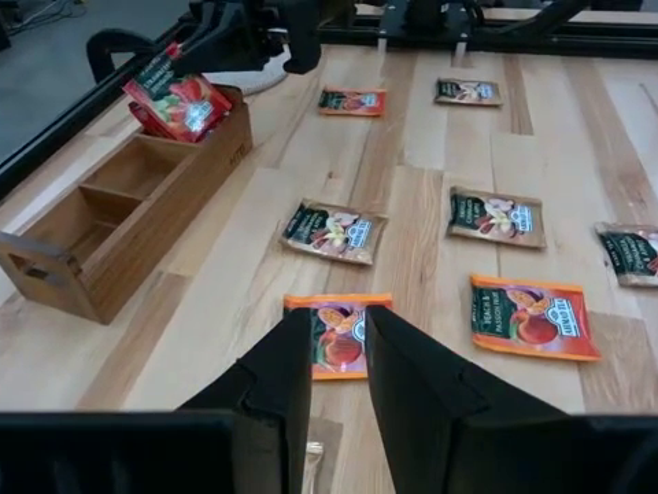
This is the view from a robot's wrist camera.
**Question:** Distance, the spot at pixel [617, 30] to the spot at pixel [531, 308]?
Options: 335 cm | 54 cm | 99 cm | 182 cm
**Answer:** 54 cm

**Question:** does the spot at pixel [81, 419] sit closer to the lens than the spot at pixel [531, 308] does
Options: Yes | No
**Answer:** Yes

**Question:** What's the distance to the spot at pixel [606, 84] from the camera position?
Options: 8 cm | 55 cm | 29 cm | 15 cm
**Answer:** 55 cm

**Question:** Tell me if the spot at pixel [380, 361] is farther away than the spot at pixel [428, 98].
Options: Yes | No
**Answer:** No

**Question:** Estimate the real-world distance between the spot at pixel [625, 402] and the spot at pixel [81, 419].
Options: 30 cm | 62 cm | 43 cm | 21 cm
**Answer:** 30 cm

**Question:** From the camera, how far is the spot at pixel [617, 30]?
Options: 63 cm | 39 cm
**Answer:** 63 cm

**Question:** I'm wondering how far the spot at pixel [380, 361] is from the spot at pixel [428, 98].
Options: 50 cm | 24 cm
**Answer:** 50 cm

